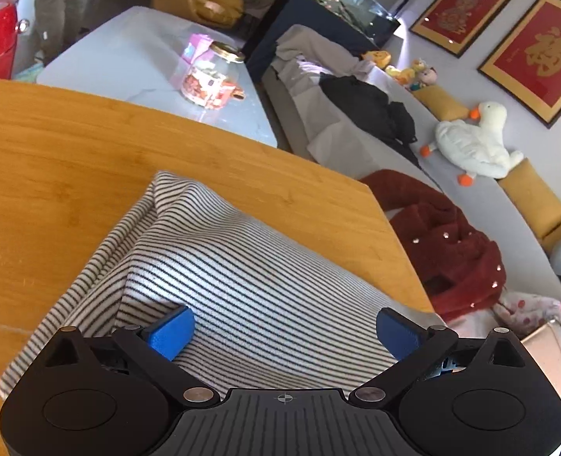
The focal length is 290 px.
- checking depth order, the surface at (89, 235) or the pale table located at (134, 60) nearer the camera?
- The surface at (89, 235)
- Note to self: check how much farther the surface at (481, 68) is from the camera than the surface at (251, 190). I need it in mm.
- Roughly 1112 mm
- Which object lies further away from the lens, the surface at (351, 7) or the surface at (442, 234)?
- The surface at (351, 7)
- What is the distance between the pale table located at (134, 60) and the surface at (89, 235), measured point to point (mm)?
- Roughly 682 mm
